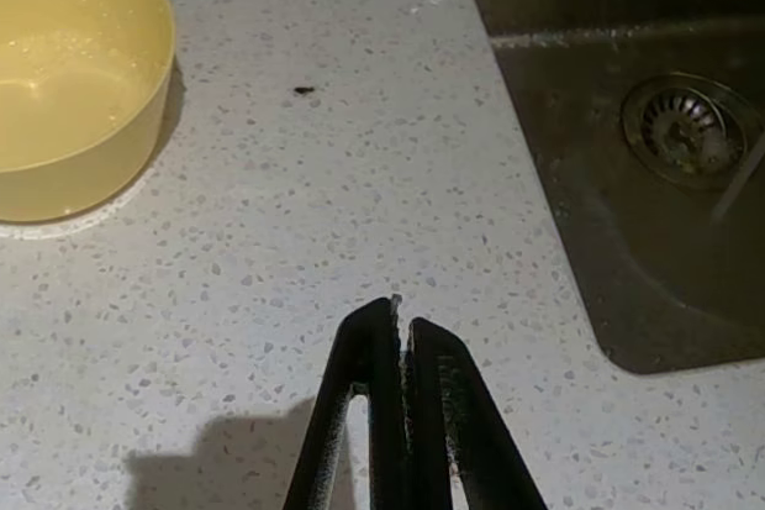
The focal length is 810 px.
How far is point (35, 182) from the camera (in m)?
0.288
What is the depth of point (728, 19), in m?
0.675
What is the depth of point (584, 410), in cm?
29.9
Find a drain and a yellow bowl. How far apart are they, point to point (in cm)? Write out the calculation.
Drain: at (690, 124), depth ~ 63.9 cm
Yellow bowl: at (4, 47), depth ~ 34.7 cm
Difference across the image ~ 43.2 cm
Depth difference = 63.9 - 34.7 = 29.2 cm
Distance = sqrt(difference across the image**2 + depth difference**2) = sqrt(43.2**2 + 29.2**2) = 52.1 cm
